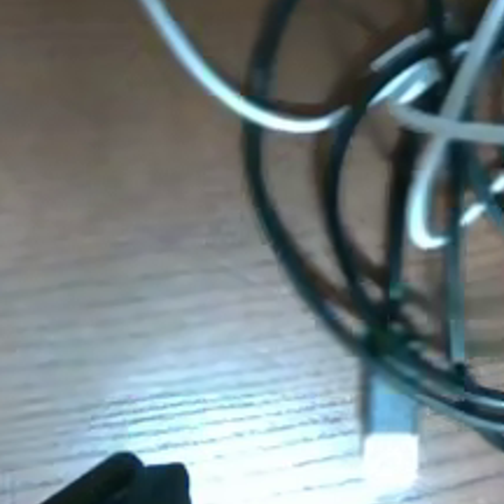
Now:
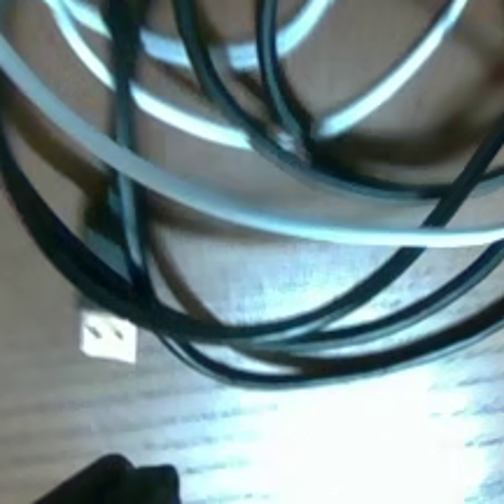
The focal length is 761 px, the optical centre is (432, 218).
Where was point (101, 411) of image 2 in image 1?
out of view
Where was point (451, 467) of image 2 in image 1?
out of view
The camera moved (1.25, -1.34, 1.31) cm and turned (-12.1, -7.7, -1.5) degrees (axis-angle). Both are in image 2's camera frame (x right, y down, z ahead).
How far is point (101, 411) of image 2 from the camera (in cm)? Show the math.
In image 1: out of view, so can't triangulate
Estimated depth ≈ 19.6 cm
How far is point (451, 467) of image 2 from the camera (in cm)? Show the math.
In image 1: out of view, so can't triangulate
Estimated depth ≈ 22.0 cm
